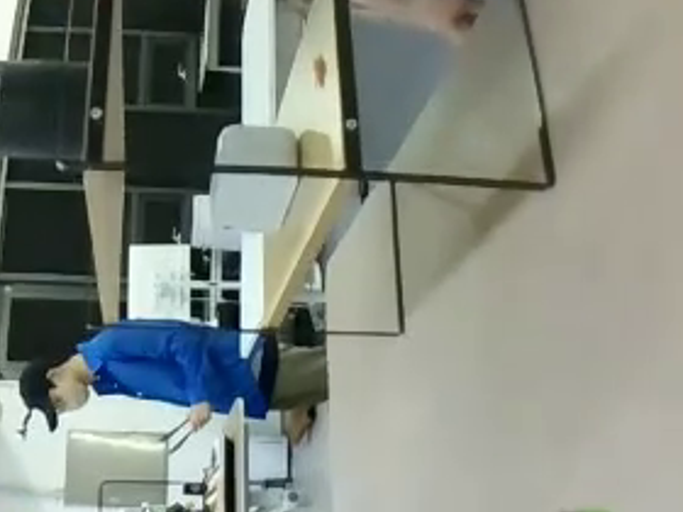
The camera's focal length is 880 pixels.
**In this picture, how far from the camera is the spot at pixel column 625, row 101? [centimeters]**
Approximately 54.4 centimeters.

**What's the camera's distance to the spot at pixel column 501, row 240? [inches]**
I'd estimate 29.3 inches.

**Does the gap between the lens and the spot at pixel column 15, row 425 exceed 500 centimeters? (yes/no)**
yes

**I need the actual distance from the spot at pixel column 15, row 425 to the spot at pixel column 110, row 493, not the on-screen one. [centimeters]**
My estimate is 93.4 centimeters.

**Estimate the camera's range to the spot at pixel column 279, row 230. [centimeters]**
It's about 89.3 centimeters away.

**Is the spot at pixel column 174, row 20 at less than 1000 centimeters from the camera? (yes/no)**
yes

